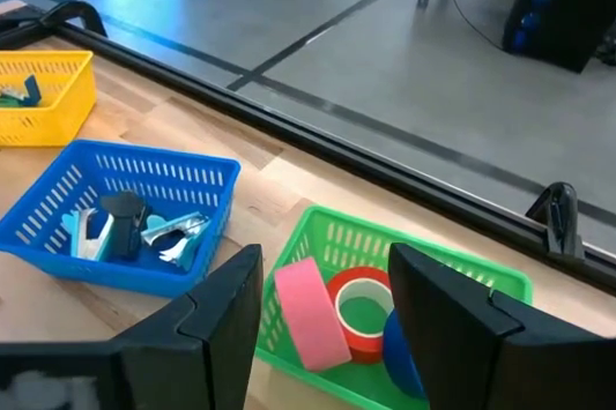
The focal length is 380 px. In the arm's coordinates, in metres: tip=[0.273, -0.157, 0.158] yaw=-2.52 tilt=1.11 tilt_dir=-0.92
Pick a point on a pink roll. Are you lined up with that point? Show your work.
Pink roll: at (306, 312)
Going straight down, the gripper lands at: (328, 399)
Offset right in the image ≈ -0.010 m
Offset up in the image ≈ 0.028 m
Image right, in the arm's axes = (cos(yaw), sin(yaw)) = (cos(-2.52), sin(-2.52)) = (-0.813, -0.582)
Image up, in the arm's axes = (-sin(yaw), cos(yaw)) = (0.582, -0.813)
Move = offset right × image right + offset up × image up = -0.010 × (-0.813, -0.582) + 0.028 × (0.582, -0.813) = (0.024, -0.017) m
Goal = tip + move = (0.273, -0.157) + (0.024, -0.017) = (0.297, -0.174) m
Distance to move = √(0.024² + (-0.017)²) = 0.029 m
Lined up (within 0.02 m)? 0.029 ≥ 0.02, so no
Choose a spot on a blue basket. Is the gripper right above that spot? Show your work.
Blue basket: at (116, 225)
Going straight down, the gripper lands at: (328, 399)
Offset right in the image ≈ -0.161 m
Offset up in the image ≈ 0.125 m
Image right, in the arm's axes = (cos(yaw), sin(yaw)) = (cos(-2.52), sin(-2.52)) = (-0.813, -0.582)
Image up, in the arm's axes = (-sin(yaw), cos(yaw)) = (0.582, -0.813)
Move = offset right × image right + offset up × image up = -0.161 × (-0.813, -0.582) + 0.125 × (0.582, -0.813) = (0.204, -0.008) m
Goal = tip + move = (0.273, -0.157) + (0.204, -0.008) = (0.477, -0.165) m
Distance to move = √(0.204² + (-0.008)²) = 0.204 m
Lined up (within 0.02 m)? 0.204 ≥ 0.02, so no
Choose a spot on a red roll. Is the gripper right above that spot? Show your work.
Red roll: at (361, 308)
Going straight down, the gripper lands at: (328, 399)
Offset right in the image ≈ 0.026 m
Offset up in the image ≈ 0.066 m
Image right, in the arm's axes = (cos(yaw), sin(yaw)) = (cos(-2.52), sin(-2.52)) = (-0.813, -0.582)
Image up, in the arm's axes = (-sin(yaw), cos(yaw)) = (0.582, -0.813)
Move = offset right × image right + offset up × image up = 0.026 × (-0.813, -0.582) + 0.066 × (0.582, -0.813) = (0.017, -0.069) m
Goal = tip + move = (0.273, -0.157) + (0.017, -0.069) = (0.290, -0.226) m
Distance to move = √(0.017² + (-0.069)²) = 0.071 m
Lined up (within 0.02 m)? 0.071 ≥ 0.02, so no
